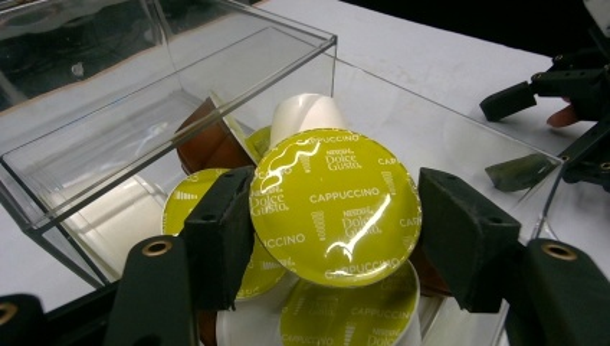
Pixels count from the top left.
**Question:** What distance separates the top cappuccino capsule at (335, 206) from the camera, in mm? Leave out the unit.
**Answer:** 92

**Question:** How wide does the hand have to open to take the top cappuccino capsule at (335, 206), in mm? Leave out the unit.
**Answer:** 50

